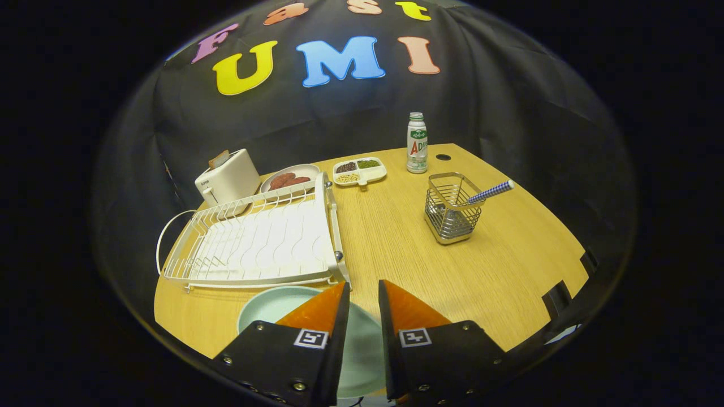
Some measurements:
real distance the divided tray @ (360, 170) to the toaster @ (226, 178): 39.2 cm
excess range of the toaster @ (226, 178) relative to the wooden table @ (509, 271): 16.7 cm
depth reading for the spot at pixel (334, 260): 18.6 cm
shallower of the bottle @ (417, 142) and the spoon @ (491, 192): the spoon
distance camera to the divided tray @ (360, 170): 54.3 cm
farther object (the spot at pixel (324, 276) | the dish rack @ (254, 240)): the dish rack @ (254, 240)
